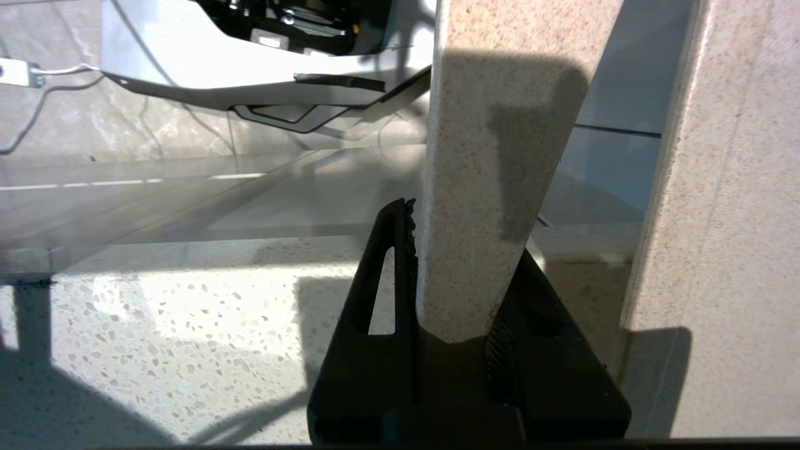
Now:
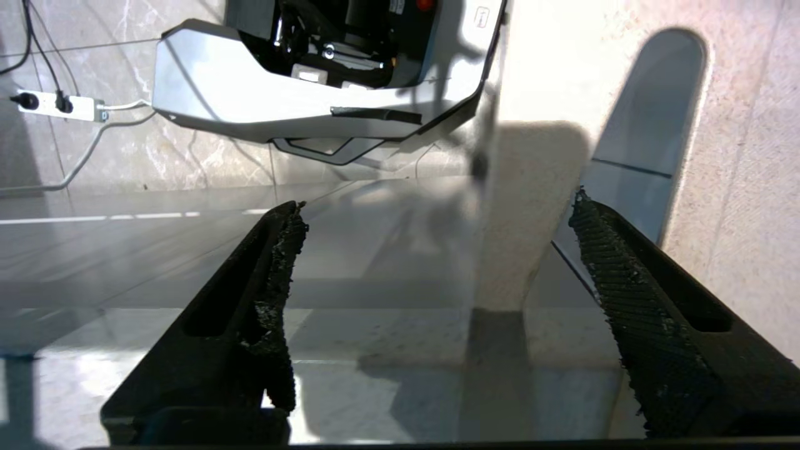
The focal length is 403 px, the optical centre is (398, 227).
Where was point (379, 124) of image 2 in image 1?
[342, 91]
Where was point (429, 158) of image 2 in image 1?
[391, 128]
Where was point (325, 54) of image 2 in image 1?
[284, 19]
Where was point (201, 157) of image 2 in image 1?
[154, 127]
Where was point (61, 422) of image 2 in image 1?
[77, 342]
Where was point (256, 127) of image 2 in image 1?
[216, 93]
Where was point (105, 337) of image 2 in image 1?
[115, 263]
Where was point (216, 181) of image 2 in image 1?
[172, 152]
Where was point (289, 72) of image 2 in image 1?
[248, 37]
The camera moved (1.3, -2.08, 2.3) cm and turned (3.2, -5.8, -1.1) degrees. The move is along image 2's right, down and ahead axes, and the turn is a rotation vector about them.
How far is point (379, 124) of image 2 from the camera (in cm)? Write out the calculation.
Match in image 1: (342, 91)
Lens distortion: small
With the camera's turn undone = (342, 91) rotated by (-3.2, 5.8, 1.1) degrees = (386, 116)
Shift in y = 116 - 124 = -8 px, too small to triangulate
Depth ≈ 71.9 cm
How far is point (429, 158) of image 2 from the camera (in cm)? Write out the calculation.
Match in image 1: (391, 128)
Lens distortion: small
With the camera's turn undone = (391, 128) rotated by (-3.2, 5.8, 1.1) degrees = (433, 152)
Shift in y = 152 - 158 = -6 px, too small to triangulate
Depth ≈ 91.2 cm
